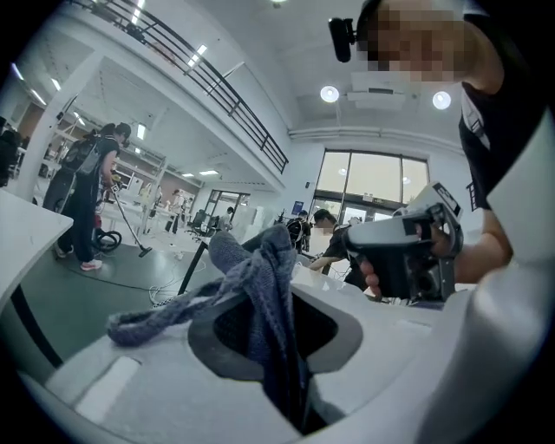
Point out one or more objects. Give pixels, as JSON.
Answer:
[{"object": "cloth", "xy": [258, 287]}]

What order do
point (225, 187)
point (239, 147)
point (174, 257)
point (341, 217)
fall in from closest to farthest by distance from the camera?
1. point (174, 257)
2. point (239, 147)
3. point (341, 217)
4. point (225, 187)

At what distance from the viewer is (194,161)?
429.7 cm

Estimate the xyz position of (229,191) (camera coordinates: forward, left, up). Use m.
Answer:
(6.126, 2.328, 1.440)

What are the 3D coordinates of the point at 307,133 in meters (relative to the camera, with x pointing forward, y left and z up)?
(4.189, -1.109, 3.152)

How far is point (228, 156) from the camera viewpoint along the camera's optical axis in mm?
3186

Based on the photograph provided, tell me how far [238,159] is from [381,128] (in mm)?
4268

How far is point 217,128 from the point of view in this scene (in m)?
2.103

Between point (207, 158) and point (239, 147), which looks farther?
point (207, 158)

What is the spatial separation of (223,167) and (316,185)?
3.238 meters

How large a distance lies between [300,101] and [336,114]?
133.5 cm

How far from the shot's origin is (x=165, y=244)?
2691mm

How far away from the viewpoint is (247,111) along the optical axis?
2.728m

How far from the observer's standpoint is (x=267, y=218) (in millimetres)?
4233

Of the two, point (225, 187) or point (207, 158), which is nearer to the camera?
point (207, 158)

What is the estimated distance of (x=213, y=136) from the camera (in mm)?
2220

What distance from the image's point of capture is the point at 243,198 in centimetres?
566.1

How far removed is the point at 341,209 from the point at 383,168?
1993 mm
